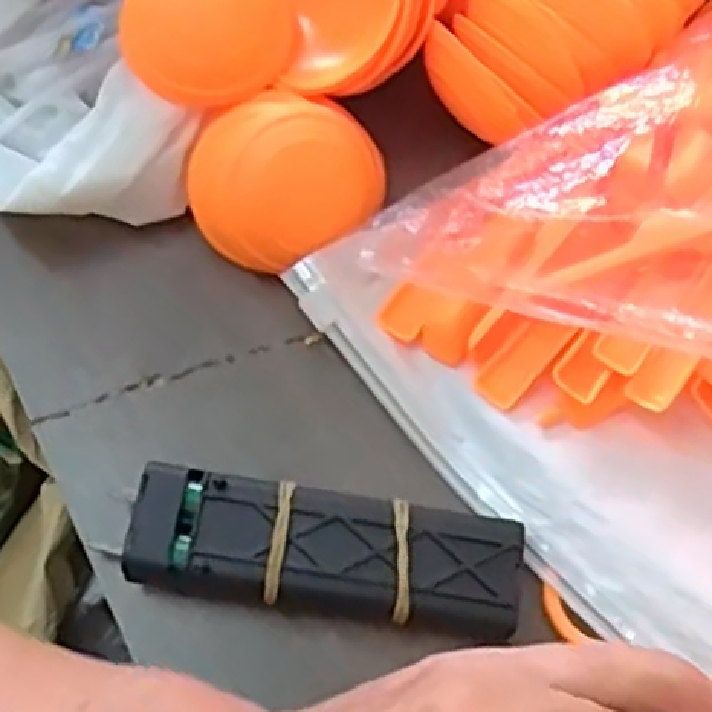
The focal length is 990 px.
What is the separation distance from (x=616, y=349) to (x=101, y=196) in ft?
0.555

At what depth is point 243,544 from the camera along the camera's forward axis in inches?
10.62

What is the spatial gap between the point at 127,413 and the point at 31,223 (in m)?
0.072

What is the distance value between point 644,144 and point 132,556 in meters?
0.192

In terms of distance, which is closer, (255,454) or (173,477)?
(173,477)

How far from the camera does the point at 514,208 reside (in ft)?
0.972

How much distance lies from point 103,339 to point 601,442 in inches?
6.27

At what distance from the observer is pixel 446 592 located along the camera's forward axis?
0.269 meters

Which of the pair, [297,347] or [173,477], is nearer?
[173,477]

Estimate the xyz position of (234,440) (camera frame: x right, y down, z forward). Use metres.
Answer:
(-0.038, 0.026, 0.308)

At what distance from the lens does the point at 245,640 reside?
0.945ft

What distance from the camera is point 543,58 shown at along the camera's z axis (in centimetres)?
31.1

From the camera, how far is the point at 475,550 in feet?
0.896

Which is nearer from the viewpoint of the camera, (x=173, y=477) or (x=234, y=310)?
(x=173, y=477)

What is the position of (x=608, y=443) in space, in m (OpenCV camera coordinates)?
(0.076, 0.026, 0.299)

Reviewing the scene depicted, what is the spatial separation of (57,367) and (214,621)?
0.094 m

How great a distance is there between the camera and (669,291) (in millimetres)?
298

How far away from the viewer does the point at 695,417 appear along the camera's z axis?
304mm

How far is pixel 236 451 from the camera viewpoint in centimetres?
30.7

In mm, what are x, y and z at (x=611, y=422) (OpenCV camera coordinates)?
(78, 20, 303)

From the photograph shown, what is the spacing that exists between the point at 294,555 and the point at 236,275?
0.102m
